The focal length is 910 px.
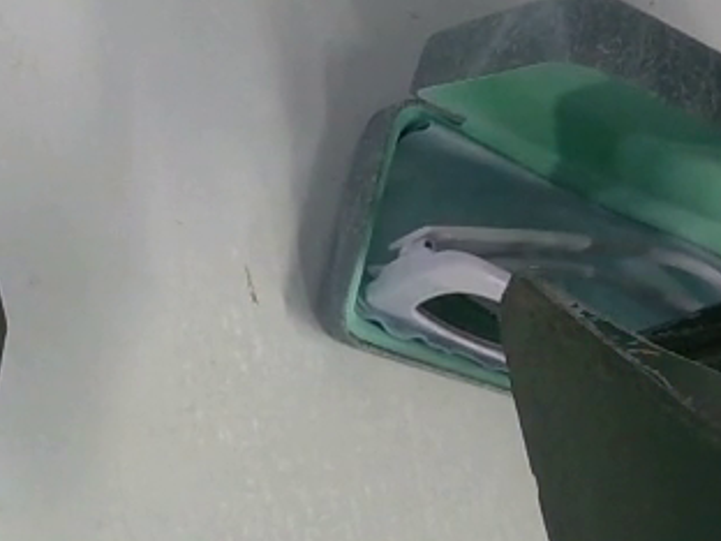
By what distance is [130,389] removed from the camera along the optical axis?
21.7 centimetres

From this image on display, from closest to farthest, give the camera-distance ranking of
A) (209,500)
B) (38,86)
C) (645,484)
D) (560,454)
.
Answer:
(645,484)
(560,454)
(38,86)
(209,500)

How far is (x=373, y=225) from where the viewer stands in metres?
0.234

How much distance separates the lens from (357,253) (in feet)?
0.764

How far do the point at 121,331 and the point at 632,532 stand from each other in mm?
141

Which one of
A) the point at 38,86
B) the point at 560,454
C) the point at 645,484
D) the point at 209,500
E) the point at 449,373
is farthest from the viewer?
the point at 449,373

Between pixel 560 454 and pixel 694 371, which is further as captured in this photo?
pixel 560 454

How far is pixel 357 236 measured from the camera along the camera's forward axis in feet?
0.769

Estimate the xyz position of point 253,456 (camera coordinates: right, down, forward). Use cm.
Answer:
(-2.8, 4.7, 23.4)

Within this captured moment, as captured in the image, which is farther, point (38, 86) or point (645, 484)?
point (38, 86)

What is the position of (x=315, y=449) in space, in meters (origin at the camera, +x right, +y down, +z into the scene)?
(-0.012, 0.046, 0.242)

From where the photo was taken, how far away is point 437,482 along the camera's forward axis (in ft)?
0.854

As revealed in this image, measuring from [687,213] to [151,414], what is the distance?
0.483 ft

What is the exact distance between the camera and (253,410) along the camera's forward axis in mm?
233

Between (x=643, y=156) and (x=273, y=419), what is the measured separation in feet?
0.367

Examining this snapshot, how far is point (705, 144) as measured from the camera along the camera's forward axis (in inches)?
7.99

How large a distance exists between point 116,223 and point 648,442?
147 mm

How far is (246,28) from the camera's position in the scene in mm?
230

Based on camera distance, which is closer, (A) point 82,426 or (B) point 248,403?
(A) point 82,426

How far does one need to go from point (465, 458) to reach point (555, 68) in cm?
12.4

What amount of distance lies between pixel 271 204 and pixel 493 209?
63 mm

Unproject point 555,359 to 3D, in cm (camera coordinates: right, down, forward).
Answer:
(2.6, 1.2, 12.8)

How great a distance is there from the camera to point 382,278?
0.232m
